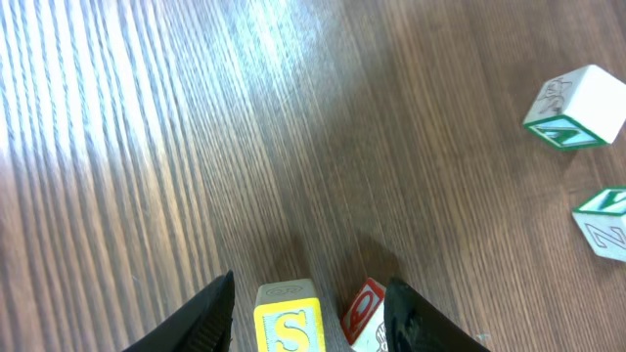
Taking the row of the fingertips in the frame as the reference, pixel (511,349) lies below it.
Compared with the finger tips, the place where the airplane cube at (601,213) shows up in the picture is higher.
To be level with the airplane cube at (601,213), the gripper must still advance 75 mm.
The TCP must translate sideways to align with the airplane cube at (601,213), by 156 mm to the right.
